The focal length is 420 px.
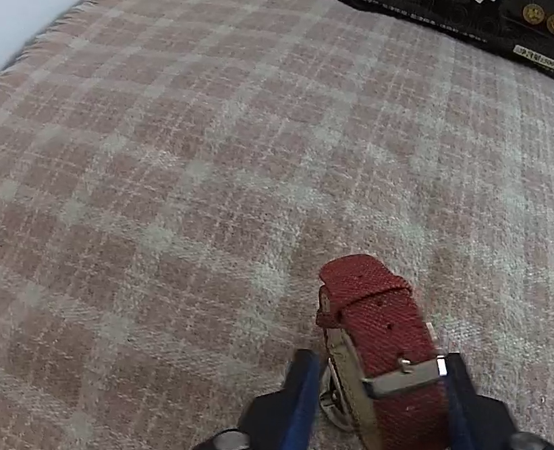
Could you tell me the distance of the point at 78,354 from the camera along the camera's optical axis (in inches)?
5.40

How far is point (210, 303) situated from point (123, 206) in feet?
0.200

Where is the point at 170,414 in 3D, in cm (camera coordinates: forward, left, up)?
(12.7, 3.9, -6.2)

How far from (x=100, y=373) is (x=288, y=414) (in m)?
0.083

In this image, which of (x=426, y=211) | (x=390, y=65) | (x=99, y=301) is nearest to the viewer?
(x=99, y=301)

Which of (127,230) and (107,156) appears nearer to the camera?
(127,230)

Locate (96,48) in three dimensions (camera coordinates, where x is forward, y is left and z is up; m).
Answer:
(0.244, 0.126, 0.117)

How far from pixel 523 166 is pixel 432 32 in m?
0.146

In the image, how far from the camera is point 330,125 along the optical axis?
205mm

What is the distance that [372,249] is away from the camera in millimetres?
164

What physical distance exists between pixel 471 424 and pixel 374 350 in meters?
0.031

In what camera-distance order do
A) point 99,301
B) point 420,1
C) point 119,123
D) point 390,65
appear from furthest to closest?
point 420,1 → point 390,65 → point 119,123 → point 99,301

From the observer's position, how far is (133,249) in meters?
0.162

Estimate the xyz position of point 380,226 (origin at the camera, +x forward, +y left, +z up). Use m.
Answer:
(0.171, -0.043, 0.000)

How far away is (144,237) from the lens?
0.542ft

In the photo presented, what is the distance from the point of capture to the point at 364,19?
28.2 cm

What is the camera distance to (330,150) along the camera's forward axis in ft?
0.640

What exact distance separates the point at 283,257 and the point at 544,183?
15.2 centimetres

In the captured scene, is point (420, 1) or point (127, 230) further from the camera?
point (420, 1)

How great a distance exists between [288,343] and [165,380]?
4.6 centimetres

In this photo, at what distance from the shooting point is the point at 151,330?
14.3 centimetres

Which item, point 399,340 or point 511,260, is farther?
point 511,260

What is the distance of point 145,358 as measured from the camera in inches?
5.42
